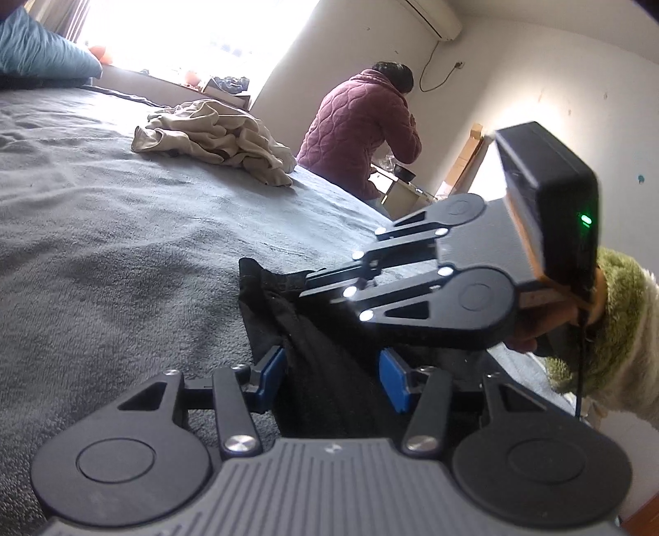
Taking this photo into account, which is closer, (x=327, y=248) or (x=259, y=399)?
(x=259, y=399)

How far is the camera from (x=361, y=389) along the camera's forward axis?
16.0 cm

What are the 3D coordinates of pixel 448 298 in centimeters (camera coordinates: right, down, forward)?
(6.2, 0.9, 15.5)

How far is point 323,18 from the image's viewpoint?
165.0 centimetres

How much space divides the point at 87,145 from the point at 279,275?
1.234ft

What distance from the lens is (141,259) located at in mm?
177

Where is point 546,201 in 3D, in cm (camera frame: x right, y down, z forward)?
(8.7, -3.3, 9.9)

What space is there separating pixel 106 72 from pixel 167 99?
1.675 ft

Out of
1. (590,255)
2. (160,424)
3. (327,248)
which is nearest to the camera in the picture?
(160,424)

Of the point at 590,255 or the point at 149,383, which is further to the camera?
the point at 590,255

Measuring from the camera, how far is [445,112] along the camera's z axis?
2078 millimetres

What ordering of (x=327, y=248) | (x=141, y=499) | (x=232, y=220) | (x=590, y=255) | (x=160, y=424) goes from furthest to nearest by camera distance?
(x=327, y=248)
(x=232, y=220)
(x=590, y=255)
(x=160, y=424)
(x=141, y=499)

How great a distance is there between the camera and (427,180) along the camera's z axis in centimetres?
213.5

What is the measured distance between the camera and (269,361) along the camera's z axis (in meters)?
0.118

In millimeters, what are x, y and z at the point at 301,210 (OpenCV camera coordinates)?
(-53, -125, 529)

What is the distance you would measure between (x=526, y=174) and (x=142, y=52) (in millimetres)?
2841

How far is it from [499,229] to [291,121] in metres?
2.230

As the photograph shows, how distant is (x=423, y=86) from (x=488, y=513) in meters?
2.935

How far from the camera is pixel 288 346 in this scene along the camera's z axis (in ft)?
0.559

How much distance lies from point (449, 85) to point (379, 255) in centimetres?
263.5

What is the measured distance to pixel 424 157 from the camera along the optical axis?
2.172 m

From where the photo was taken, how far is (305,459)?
0.057 m

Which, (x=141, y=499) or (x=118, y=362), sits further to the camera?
(x=118, y=362)
